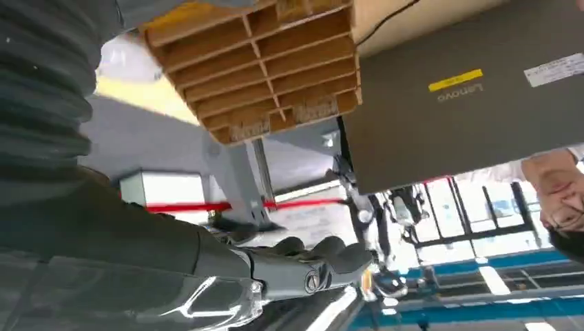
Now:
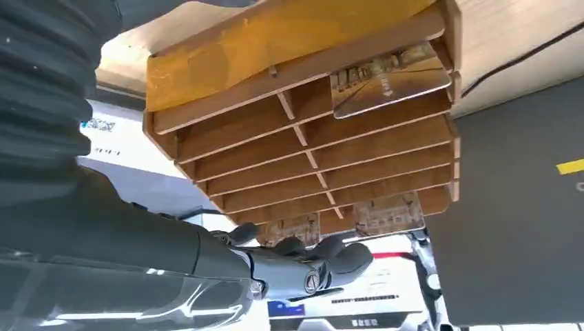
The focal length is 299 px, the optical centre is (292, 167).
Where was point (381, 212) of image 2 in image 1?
[311, 108]
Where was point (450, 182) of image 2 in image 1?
[355, 87]
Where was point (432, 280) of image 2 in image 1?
[362, 215]
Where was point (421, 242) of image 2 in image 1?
[352, 184]
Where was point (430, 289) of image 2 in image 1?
[360, 223]
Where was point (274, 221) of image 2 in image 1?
[235, 122]
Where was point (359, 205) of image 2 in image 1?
[297, 106]
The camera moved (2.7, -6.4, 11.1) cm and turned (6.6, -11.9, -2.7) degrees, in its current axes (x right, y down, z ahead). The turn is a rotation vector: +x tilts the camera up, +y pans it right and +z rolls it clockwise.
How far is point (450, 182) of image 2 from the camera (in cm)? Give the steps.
Match in image 1: (355, 87)
Lens distortion: small
Corrected for the turn = (355, 87) rotated by (-6.6, 11.9, 2.7) degrees = (425, 124)
Parallax in y = 124 - 182 = -58 px
Pixels from centre = 124 - 167 = -43 px
Depth = (focal length * move down - pixels from centre * move ahead) / parallax = (299 * (-6.4) - (-43) * 11.1) / (-58) = (-1913.6 - (-477.3)) / (-58) = -1436.3 / (-58) = 24.8 cm
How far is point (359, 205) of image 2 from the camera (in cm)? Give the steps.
Match in image 1: (297, 106)
Lens distortion: small
Corrected for the turn = (297, 106) rotated by (-6.6, 11.9, 2.7) degrees = (362, 142)
Parallax in y = 142 - 205 = -63 px
Pixels from centre = 142 - 167 = -25 px
Depth = (focal length * move down - pixels from centre * move ahead) / parallax = (299 * (-6.4) - (-25) * 11.1) / (-63) = (-1913.6 - (-277.5)) / (-63) = -1636.1 / (-63) = 26.0 cm
